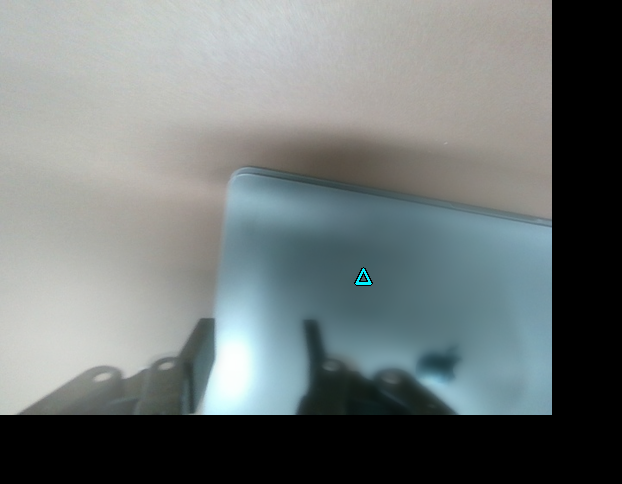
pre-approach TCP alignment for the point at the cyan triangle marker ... Right by 6 cm, then up by 2 cm
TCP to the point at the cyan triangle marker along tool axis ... 4 cm
